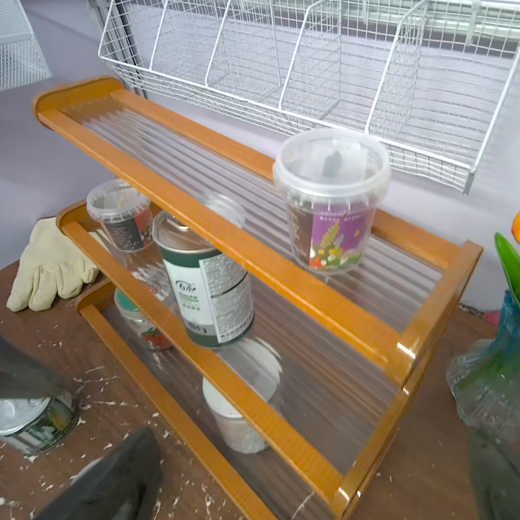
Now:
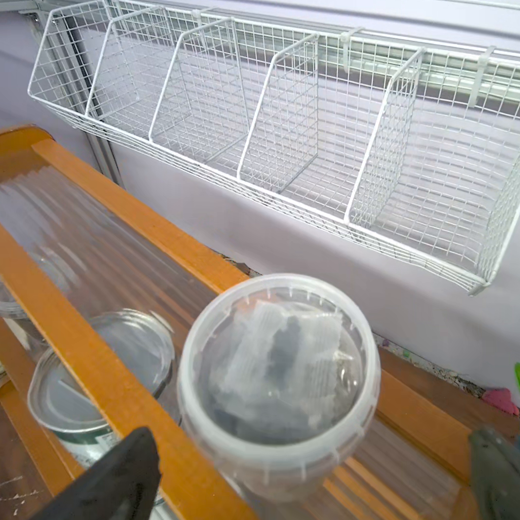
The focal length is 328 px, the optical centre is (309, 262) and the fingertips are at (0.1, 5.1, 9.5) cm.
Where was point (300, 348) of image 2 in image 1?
[341, 165]
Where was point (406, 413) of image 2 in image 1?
[409, 234]
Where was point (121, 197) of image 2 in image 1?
[191, 125]
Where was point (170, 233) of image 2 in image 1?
[232, 146]
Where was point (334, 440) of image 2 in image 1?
[367, 186]
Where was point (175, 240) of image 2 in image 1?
[237, 149]
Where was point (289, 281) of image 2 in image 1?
[332, 133]
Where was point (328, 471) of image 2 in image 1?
[362, 216]
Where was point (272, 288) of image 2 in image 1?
[322, 138]
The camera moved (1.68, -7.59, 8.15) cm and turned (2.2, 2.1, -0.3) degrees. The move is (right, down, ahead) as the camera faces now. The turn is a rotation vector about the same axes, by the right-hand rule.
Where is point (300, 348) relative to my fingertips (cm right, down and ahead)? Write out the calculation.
Same point in image 1: (341, 165)
Lens distortion: small, but non-square pixels can throw off triangulation
Depth ≈ 11.3 cm
Right of the camera ≈ -0.3 cm
Down from the camera ≈ 2.8 cm
From the fingertips = (right, down, depth) − fingertips = (-0.3, 2.8, 11.3) − (0.1, 5.1, 9.5) = (-0.4, -2.3, 1.8) cm
Would closing now pinch that exact spot? no
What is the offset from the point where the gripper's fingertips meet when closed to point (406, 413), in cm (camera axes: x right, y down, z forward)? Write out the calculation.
Same point in image 1: (409, 234)
Lens distortion: small, but non-square pixels can throw off triangulation
Depth ≈ 16.0 cm
Right of the camera ≈ 4.7 cm
Down from the camera ≈ 6.9 cm
From the fingertips = (right, down, depth) − fingertips = (4.7, 6.9, 16.0) − (0.1, 5.1, 9.5) = (4.6, 1.8, 6.5) cm
Would closing now pinch that exact spot? no
